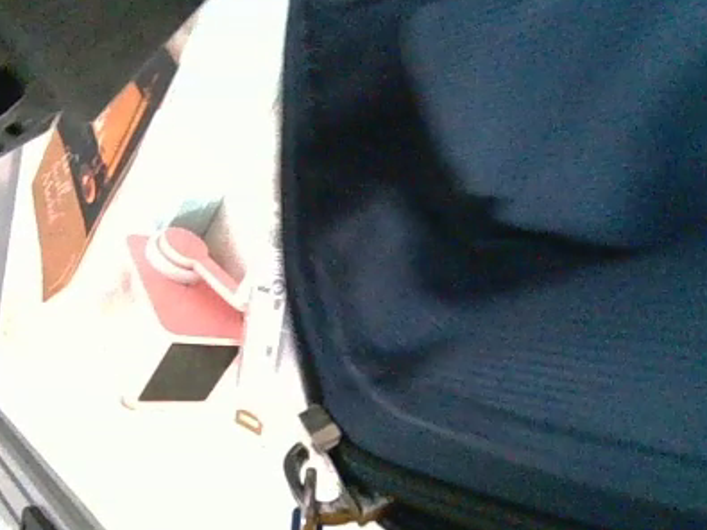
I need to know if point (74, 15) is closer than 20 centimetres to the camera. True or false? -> True
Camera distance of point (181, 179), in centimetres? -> 42.1 centimetres
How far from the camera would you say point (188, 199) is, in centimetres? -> 39.7 centimetres
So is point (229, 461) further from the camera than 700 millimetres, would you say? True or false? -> False
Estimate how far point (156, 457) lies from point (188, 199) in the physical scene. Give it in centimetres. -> 16.2 centimetres
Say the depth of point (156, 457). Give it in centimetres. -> 42.4 centimetres
